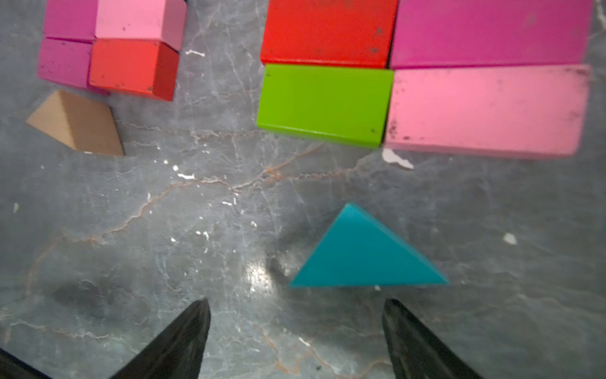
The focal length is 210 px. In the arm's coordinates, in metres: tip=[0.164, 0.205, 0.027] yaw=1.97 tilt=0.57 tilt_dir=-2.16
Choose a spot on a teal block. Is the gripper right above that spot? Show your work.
Teal block: at (360, 254)
Spot straight below the gripper: (310, 289)
Gap right in the picture ≈ 0.027 m
Gap up in the picture ≈ 0.029 m
Picture right, in the arm's axes = (cos(yaw), sin(yaw)) = (cos(1.97), sin(1.97)) = (-0.389, 0.921)
Picture up, in the arm's axes = (-sin(yaw), cos(yaw)) = (-0.921, -0.389)
Move = gap right × picture right + gap up × picture up = 0.027 × (-0.389, 0.921) + 0.029 × (-0.921, -0.389) = (-0.037, 0.014) m
Target = tip + move = (0.164, 0.205) + (-0.037, 0.014) = (0.127, 0.219) m
Length of the move = √((-0.037)² + 0.014²) = 0.040 m
Lined up (within 0.02 m)? 0.040 ≥ 0.02, so no
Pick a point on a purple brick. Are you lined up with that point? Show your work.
Purple brick: at (64, 59)
Spot straight below the gripper: (310, 289)
Gap right in the picture ≈ -0.180 m
Gap up in the picture ≈ 0.137 m
Picture right, in the arm's axes = (cos(yaw), sin(yaw)) = (cos(1.97), sin(1.97)) = (-0.389, 0.921)
Picture up, in the arm's axes = (-sin(yaw), cos(yaw)) = (-0.921, -0.389)
Move = gap right × picture right + gap up × picture up = -0.180 × (-0.389, 0.921) + 0.137 × (-0.921, -0.389) = (-0.056, -0.219) m
Target = tip + move = (0.164, 0.205) + (-0.056, -0.219) = (0.108, -0.014) m
Length of the move = √((-0.056)² + (-0.219)²) = 0.226 m
Lined up (within 0.02 m)? 0.226 ≥ 0.02, so no
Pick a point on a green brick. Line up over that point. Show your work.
Green brick: at (329, 104)
Spot straight below the gripper: (310, 289)
Gap right in the picture ≈ 0.012 m
Gap up in the picture ≈ 0.087 m
Picture right, in the arm's axes = (cos(yaw), sin(yaw)) = (cos(1.97), sin(1.97)) = (-0.389, 0.921)
Picture up, in the arm's axes = (-sin(yaw), cos(yaw)) = (-0.921, -0.389)
Move = gap right × picture right + gap up × picture up = 0.012 × (-0.389, 0.921) + 0.087 × (-0.921, -0.389) = (-0.085, -0.023) m
Target = tip + move = (0.164, 0.205) + (-0.085, -0.023) = (0.079, 0.182) m
Length of the move = √((-0.085)² + (-0.023)²) = 0.088 m
Already lined up (within 0.02 m)? 0.088 ≥ 0.02, so no
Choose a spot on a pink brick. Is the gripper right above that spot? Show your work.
Pink brick: at (512, 112)
Spot straight below the gripper: (310, 289)
Gap right in the picture ≈ 0.078 m
Gap up in the picture ≈ 0.077 m
Picture right, in the arm's axes = (cos(yaw), sin(yaw)) = (cos(1.97), sin(1.97)) = (-0.389, 0.921)
Picture up, in the arm's axes = (-sin(yaw), cos(yaw)) = (-0.921, -0.389)
Move = gap right × picture right + gap up × picture up = 0.078 × (-0.389, 0.921) + 0.077 × (-0.921, -0.389) = (-0.101, 0.042) m
Target = tip + move = (0.164, 0.205) + (-0.101, 0.042) = (0.063, 0.247) m
Length of the move = √((-0.101)² + 0.042²) = 0.109 m
Lined up (within 0.02 m)? 0.109 ≥ 0.02, so no
